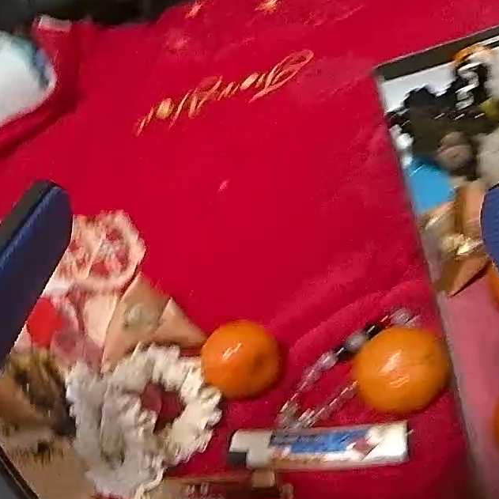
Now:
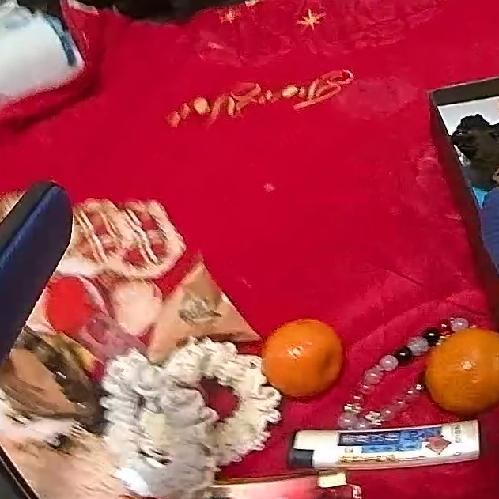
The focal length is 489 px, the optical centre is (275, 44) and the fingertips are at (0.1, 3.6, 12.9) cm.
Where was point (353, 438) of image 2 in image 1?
[283, 439]
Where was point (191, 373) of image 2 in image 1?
[135, 379]
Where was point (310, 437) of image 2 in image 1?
[244, 438]
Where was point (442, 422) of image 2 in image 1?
[372, 422]
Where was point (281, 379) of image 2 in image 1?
[220, 381]
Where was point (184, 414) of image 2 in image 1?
[125, 420]
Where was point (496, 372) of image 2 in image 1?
[421, 372]
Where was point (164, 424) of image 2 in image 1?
[117, 428]
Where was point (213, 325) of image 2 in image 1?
[156, 333]
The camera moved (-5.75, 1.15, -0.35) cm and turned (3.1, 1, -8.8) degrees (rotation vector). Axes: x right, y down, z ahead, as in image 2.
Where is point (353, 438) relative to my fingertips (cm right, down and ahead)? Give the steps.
Same point in image 1: (283, 439)
Lens distortion: too large to triangulate
Depth ≈ 15.0 cm
Right of the camera ≈ 3.2 cm
Down from the camera ≈ 16.2 cm
Offset = (right, down, depth) − fingertips = (3.2, 16.2, 15.0) − (0.1, 3.6, 12.9) = (3.1, 12.6, 2.1) cm
Between the fingers? no
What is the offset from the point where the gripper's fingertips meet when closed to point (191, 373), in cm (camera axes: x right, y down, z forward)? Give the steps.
Same point in image 1: (135, 379)
Lens distortion: too large to triangulate
Depth ≈ 18.1 cm
Right of the camera ≈ -3.8 cm
Down from the camera ≈ 14.8 cm
Offset = (right, down, depth) − fingertips = (-3.8, 14.8, 18.1) − (0.1, 3.6, 12.9) = (-3.9, 11.2, 5.2) cm
Between the fingers? no
